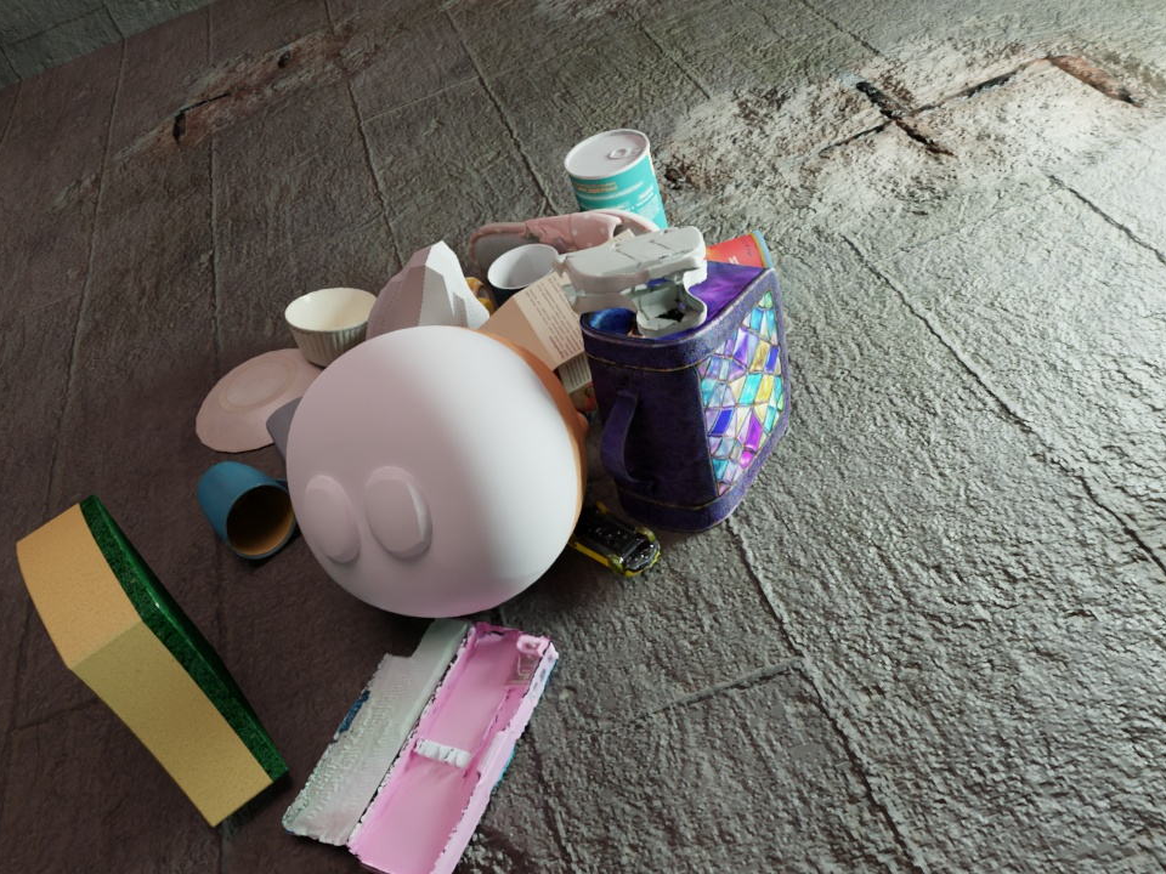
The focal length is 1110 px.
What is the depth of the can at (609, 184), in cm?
132.8
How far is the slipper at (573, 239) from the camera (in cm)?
132.2
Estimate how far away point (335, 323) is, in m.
1.350
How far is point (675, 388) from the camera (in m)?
0.954
